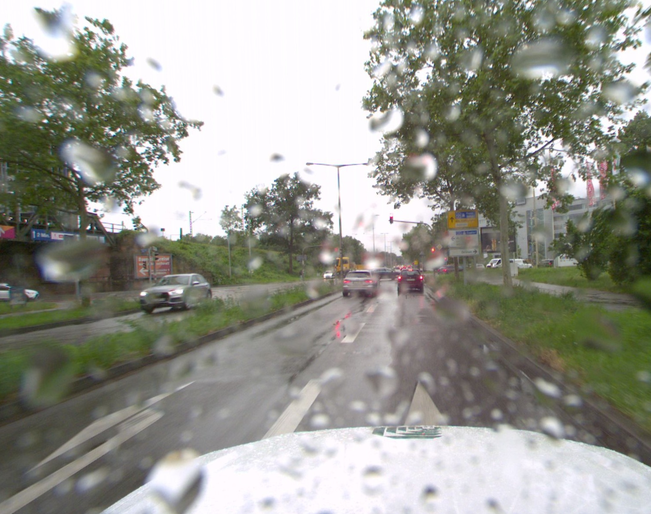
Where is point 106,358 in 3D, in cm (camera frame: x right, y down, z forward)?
(-313, 149, 688)

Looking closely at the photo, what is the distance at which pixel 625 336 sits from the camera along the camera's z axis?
4.78 meters

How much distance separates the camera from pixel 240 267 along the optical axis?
2683 inches

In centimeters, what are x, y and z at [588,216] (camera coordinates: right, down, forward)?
(1648, -256, 2391)

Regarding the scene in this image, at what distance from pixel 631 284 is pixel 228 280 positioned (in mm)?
48796

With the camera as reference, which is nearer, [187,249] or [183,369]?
[183,369]

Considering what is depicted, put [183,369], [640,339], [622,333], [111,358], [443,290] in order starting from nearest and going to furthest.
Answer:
[640,339] → [622,333] → [111,358] → [183,369] → [443,290]

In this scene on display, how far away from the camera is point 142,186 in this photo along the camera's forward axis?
2373cm

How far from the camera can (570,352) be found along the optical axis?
510 centimetres

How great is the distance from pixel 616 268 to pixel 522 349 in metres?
16.4

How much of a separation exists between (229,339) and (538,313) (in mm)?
7676

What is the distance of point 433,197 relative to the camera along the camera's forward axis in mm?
30214

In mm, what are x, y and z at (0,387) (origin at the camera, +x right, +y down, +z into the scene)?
(-3435, 1405, 5259)

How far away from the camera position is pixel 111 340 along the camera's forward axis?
7.40 meters

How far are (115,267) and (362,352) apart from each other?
51102 mm

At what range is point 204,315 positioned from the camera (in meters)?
11.9

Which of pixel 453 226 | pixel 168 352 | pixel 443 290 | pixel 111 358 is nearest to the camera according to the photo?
pixel 111 358

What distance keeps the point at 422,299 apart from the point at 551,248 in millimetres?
9227

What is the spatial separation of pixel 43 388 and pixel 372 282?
1799 cm

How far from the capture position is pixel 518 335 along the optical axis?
706 centimetres

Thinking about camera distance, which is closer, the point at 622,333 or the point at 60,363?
the point at 622,333

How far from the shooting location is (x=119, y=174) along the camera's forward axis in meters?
23.4

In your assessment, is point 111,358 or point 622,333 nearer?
point 622,333
